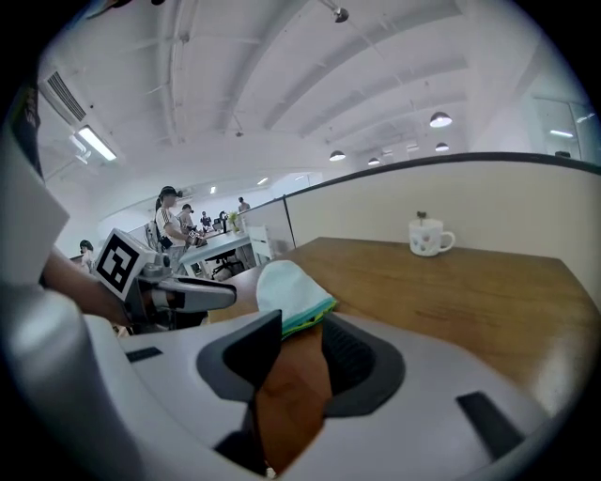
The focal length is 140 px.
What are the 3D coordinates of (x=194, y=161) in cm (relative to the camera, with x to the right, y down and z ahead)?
(-274.8, -202.6, 281.4)

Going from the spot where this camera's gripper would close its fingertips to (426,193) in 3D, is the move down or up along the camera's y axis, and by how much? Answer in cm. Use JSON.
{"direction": "up", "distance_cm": 19.9}

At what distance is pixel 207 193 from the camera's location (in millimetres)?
3736

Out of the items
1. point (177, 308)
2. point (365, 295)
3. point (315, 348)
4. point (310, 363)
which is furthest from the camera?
point (365, 295)

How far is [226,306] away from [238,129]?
4349 mm

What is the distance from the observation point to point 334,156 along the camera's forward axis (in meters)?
4.150

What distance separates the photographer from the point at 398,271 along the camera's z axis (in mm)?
310

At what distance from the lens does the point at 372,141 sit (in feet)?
13.741

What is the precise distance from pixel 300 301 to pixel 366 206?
44.4cm

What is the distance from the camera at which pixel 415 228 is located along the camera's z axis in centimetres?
33.0

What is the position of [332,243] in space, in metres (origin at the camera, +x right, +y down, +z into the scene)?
(0.133, 0.014, 0.618)

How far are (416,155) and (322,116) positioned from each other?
336.8 centimetres

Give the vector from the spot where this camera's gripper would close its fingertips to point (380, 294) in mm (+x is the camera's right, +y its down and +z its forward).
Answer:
(165, 57, 150)

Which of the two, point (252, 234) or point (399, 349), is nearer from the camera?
point (399, 349)

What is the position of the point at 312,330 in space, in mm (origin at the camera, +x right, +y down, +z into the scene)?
(16, 153, 218)

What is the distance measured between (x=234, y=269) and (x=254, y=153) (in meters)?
3.219

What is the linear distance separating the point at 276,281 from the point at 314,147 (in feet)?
17.799

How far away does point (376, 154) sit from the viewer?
15.313 feet

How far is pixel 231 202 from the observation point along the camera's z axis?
4.245 m

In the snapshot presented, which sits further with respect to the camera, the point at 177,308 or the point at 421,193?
the point at 421,193

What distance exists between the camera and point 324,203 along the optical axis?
2.243 ft

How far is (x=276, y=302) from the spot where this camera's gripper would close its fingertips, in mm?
168

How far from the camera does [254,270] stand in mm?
526

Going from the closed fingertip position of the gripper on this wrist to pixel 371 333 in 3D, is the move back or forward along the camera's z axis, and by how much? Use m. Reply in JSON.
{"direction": "back", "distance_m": 0.045}

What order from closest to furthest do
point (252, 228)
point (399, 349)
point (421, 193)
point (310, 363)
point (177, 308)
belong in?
point (399, 349) → point (177, 308) → point (310, 363) → point (421, 193) → point (252, 228)

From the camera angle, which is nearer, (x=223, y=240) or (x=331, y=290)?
(x=331, y=290)
